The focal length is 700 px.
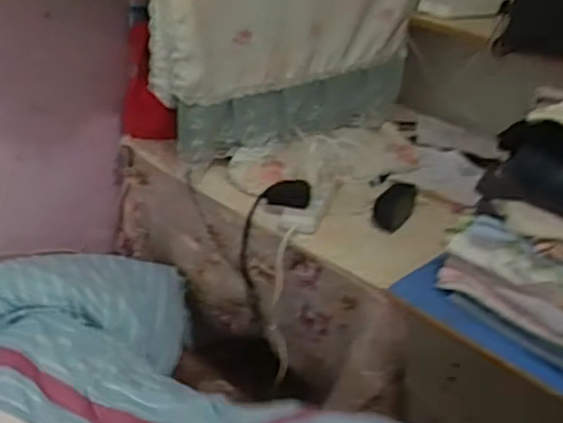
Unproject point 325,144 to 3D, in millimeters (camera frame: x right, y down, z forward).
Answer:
(88, -134, 1420)

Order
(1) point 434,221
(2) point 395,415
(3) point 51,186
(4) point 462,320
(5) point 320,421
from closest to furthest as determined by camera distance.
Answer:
(5) point 320,421
(4) point 462,320
(2) point 395,415
(1) point 434,221
(3) point 51,186

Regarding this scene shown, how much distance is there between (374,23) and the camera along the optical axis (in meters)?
1.630

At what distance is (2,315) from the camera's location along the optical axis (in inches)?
52.18

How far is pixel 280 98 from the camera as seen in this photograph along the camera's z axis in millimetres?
1523

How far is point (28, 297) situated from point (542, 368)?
3.074 feet

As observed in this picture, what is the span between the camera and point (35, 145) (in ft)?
5.147

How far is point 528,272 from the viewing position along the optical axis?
1.064 meters

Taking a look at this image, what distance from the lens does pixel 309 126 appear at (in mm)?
1638

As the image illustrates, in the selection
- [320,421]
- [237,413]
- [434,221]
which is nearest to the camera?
[320,421]

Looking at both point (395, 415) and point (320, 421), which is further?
point (395, 415)

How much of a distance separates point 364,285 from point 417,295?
0.096 metres

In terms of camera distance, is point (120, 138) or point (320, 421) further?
point (120, 138)

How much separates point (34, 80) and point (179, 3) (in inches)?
16.60

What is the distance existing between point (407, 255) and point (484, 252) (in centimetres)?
28.1

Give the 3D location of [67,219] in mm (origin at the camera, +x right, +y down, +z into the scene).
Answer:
(-526, 19, 1688)

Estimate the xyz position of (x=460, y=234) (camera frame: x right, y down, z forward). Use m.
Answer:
(0.295, 0.040, 1.168)

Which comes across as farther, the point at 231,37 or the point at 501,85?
the point at 501,85

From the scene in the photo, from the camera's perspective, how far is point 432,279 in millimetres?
1219

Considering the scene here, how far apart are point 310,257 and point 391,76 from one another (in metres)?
0.601

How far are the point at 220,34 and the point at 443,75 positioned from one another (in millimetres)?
674

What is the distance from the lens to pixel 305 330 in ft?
5.052

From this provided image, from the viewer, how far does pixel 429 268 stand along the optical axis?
48.47 inches
